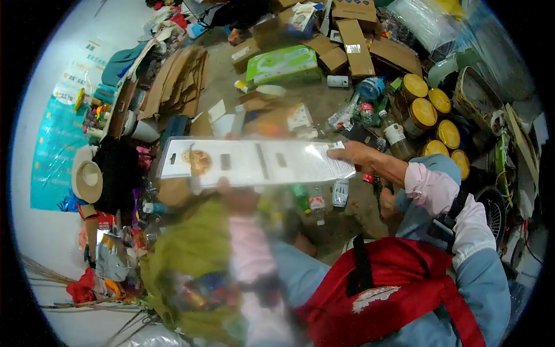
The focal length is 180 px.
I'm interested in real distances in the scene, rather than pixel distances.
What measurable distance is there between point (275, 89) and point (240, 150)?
66.0cm

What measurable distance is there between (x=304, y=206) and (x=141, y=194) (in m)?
1.160

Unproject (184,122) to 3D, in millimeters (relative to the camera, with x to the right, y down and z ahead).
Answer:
(-674, -423, 1023)

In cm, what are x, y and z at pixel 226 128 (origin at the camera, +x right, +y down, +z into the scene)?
(-33.1, -32.4, 95.3)

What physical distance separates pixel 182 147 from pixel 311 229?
0.623 meters

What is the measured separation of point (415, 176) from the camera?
0.266 m

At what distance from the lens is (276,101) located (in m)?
0.842

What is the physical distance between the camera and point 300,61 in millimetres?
753

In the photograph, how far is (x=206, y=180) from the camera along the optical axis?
0.907 ft

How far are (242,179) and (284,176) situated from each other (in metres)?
0.079

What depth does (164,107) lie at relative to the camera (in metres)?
0.957

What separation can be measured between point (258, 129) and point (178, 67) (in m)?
0.880

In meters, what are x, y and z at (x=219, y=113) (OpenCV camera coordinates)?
(-0.398, -0.443, 0.998)

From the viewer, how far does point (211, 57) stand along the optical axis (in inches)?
45.20

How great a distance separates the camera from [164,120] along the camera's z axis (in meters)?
0.991

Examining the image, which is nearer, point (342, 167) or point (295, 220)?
point (342, 167)

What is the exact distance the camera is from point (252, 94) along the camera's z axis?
876 millimetres

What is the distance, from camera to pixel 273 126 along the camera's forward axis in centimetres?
81.3

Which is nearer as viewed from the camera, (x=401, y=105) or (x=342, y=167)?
(x=342, y=167)

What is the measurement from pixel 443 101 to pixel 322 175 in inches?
26.95
